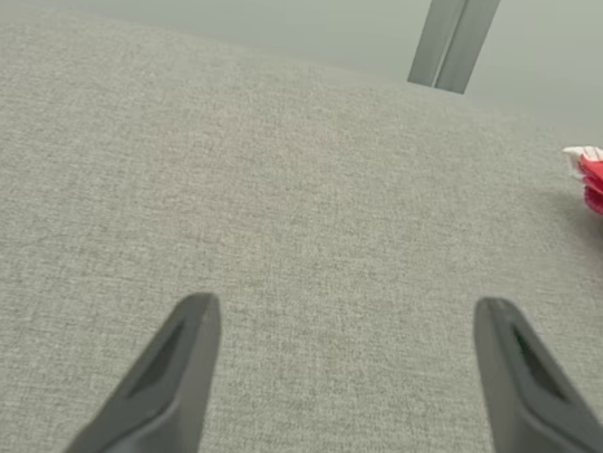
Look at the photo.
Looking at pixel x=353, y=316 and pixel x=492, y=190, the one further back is pixel x=492, y=190.
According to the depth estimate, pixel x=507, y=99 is eighty-one centimetres from the camera.
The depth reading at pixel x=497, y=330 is nine centimetres.
